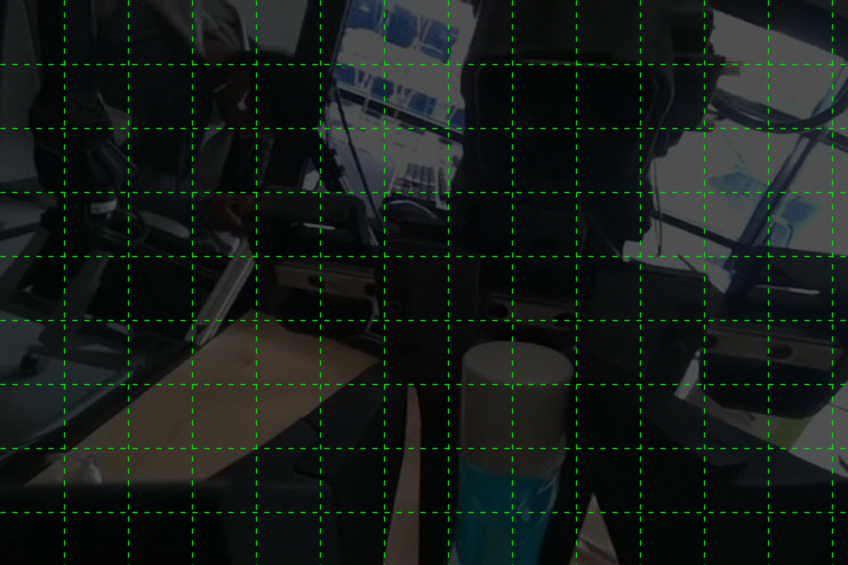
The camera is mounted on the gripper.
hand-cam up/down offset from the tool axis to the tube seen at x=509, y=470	down by 0.5 inches
